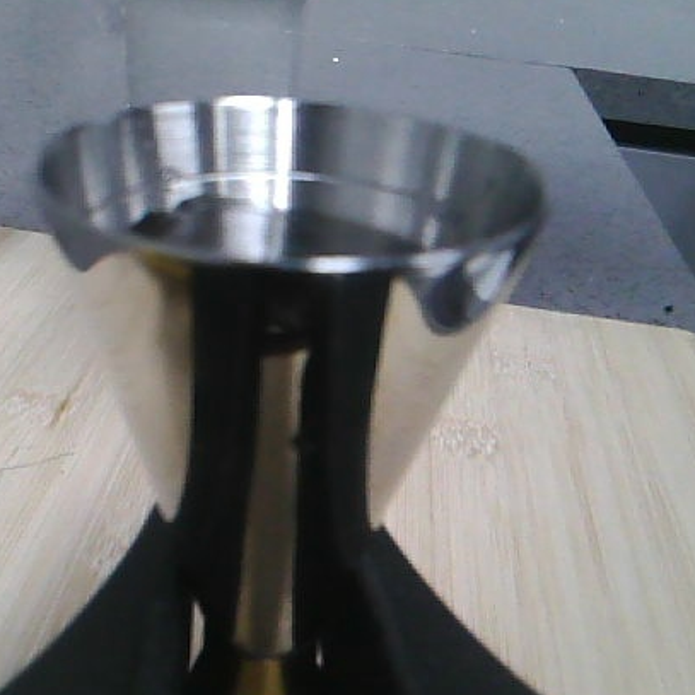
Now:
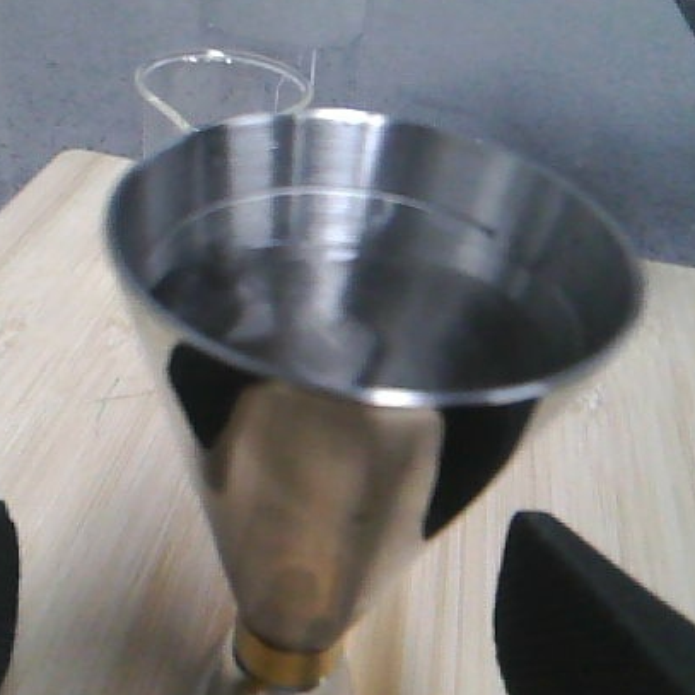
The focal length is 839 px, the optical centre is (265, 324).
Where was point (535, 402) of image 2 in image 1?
moved
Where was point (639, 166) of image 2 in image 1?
hidden
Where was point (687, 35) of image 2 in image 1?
[583, 101]
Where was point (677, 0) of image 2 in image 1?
[574, 70]
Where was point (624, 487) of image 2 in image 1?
[519, 527]
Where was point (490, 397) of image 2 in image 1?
moved
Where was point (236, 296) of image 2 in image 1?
moved
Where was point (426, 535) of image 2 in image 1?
moved
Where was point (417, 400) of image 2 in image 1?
moved
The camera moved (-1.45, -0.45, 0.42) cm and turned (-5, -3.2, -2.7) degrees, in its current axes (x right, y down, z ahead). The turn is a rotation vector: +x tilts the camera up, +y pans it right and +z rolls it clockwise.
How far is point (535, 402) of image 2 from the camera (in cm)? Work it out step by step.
In image 1: it moved, so can't triangulate
Estimated depth ≈ 8.4 cm
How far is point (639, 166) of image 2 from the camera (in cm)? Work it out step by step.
In image 1: hidden, so can't triangulate
Estimated depth ≈ 40.9 cm
